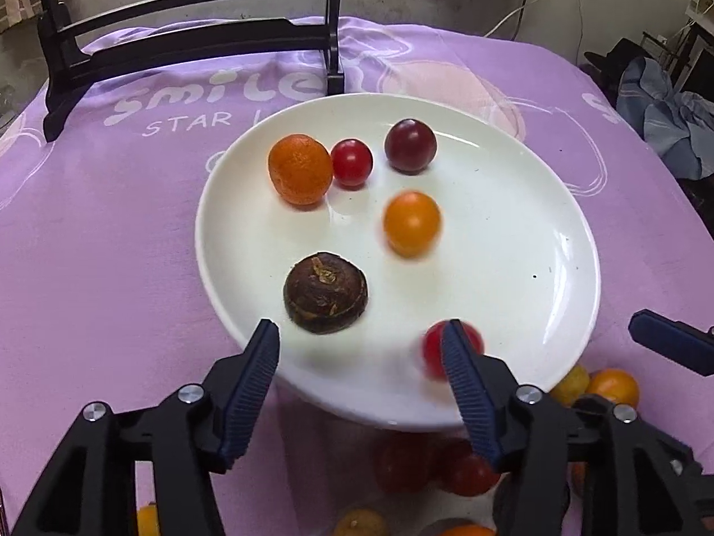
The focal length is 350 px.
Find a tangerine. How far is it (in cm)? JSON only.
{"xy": [300, 168], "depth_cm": 19.7}
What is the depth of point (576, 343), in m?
0.15
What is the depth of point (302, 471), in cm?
13.5
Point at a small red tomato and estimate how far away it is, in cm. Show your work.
Pixel: (352, 162)
Edges: (348, 138), (356, 189)
Apparent size = sqrt((356 - 348)^2 + (189 - 138)^2) = 52 px
Real size: about 3.5 cm
Depth = focal length * real size / apparent size = 350 * 3.5 / 52 = 23.6 cm
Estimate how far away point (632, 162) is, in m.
0.31
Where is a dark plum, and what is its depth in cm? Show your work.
Pixel: (411, 146)
Edges: (394, 170), (425, 123)
Apparent size = sqrt((425 - 394)^2 + (170 - 123)^2) = 56 px
Real size: about 4.1 cm
Depth = focal length * real size / apparent size = 350 * 4.1 / 56 = 25.6 cm
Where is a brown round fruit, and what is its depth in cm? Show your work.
Pixel: (325, 292)
Edges: (289, 272), (359, 317)
Apparent size = sqrt((359 - 289)^2 + (317 - 272)^2) = 83 px
Real size: about 4.1 cm
Depth = focal length * real size / apparent size = 350 * 4.1 / 83 = 17.3 cm
